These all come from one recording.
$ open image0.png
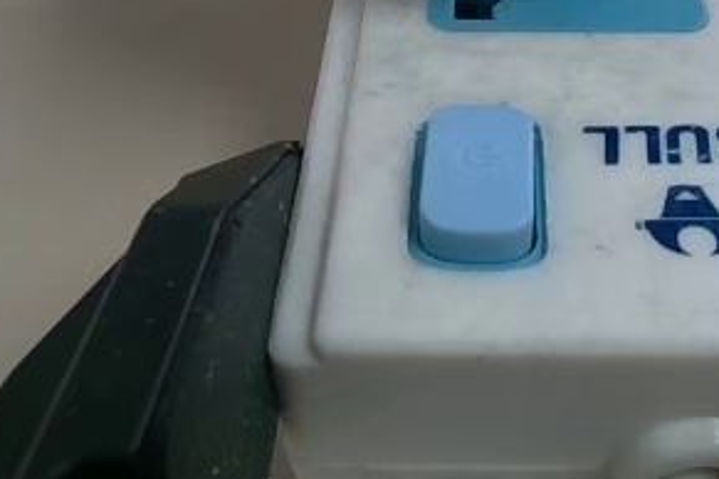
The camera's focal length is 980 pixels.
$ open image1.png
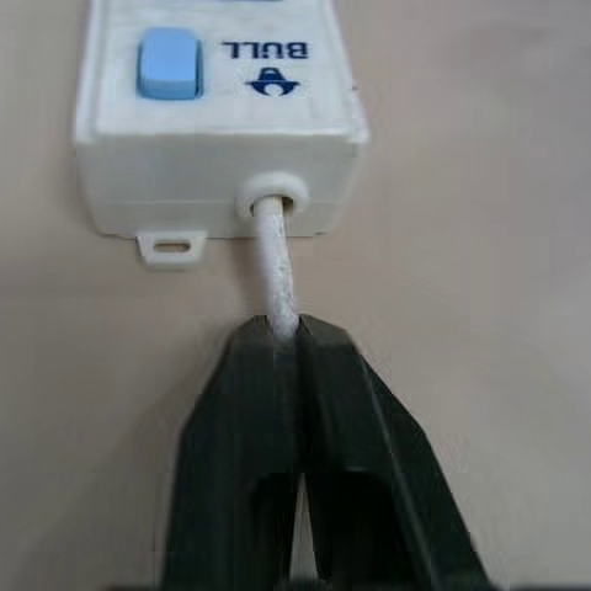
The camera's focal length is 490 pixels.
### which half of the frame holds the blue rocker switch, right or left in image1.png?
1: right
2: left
2

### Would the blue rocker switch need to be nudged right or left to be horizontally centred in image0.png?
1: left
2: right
1

